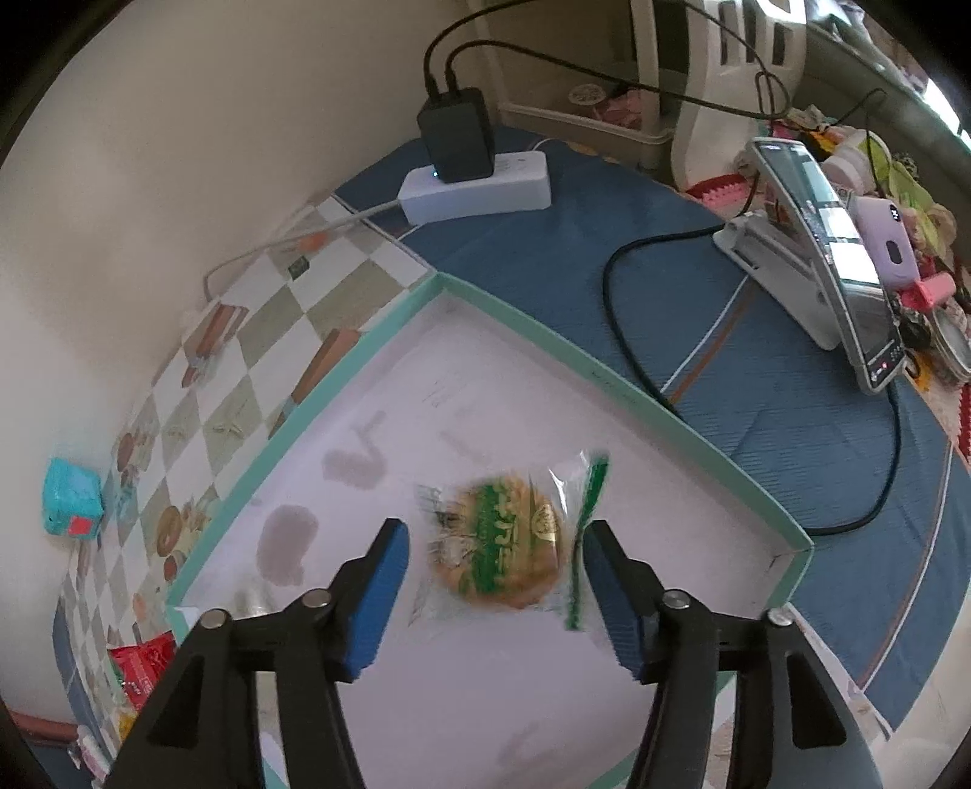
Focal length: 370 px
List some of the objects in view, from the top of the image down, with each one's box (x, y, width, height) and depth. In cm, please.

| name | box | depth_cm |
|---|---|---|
| black power adapter | [417, 87, 78, 96] | 19.0 |
| white power strip | [398, 151, 153, 74] | 22.5 |
| white phone stand | [713, 212, 128, 138] | 17.8 |
| white tray with green rim | [167, 274, 645, 515] | 19.9 |

